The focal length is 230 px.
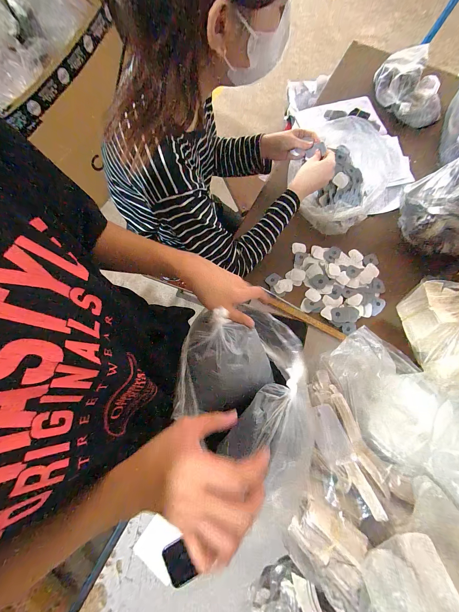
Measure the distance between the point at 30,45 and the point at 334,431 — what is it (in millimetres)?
2129

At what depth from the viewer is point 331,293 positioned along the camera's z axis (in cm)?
62.4

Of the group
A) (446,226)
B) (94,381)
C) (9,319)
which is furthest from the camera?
(446,226)

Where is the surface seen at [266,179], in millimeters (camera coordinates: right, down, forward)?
(115, -398, 728)

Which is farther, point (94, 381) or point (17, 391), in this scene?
point (94, 381)

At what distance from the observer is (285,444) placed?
324 mm

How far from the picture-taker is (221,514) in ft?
0.69

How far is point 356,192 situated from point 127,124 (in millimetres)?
594

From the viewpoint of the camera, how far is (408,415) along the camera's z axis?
425 mm

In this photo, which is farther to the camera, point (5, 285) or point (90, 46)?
point (90, 46)

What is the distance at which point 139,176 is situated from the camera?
1.330 feet

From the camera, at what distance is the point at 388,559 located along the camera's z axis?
0.955 feet

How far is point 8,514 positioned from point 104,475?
88 mm

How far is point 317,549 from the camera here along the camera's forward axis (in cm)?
33.2

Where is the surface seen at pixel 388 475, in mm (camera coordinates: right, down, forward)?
(265, 281, 386)

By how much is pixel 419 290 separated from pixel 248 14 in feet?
1.94

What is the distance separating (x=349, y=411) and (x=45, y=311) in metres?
0.45

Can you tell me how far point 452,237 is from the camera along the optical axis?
559 mm

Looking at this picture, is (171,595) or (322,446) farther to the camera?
(171,595)

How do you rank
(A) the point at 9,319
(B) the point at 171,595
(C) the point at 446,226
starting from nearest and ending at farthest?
1. (A) the point at 9,319
2. (B) the point at 171,595
3. (C) the point at 446,226

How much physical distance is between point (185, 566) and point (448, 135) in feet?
4.17

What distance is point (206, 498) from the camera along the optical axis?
0.702ft

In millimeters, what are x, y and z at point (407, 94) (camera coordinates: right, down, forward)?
(535, -636, 697)
